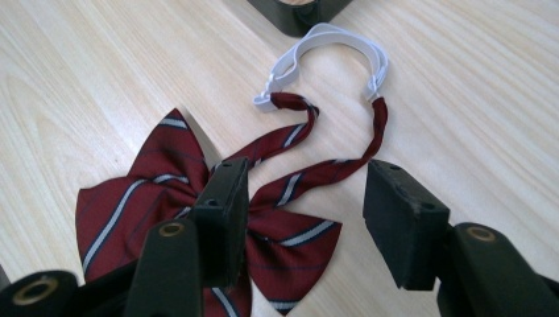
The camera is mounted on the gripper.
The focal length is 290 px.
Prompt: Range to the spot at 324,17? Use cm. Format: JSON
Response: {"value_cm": 17.6}

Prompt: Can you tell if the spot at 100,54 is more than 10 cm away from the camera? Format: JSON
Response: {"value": true}

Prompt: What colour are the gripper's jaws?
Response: Black

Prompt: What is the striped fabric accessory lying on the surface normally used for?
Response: It is worn around the neck as a decorative part of an outfit.

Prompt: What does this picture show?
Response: A dark red striped bow tie with a pale elastic strap lies on a light wood-grain surface between the black jaws of a gripper.

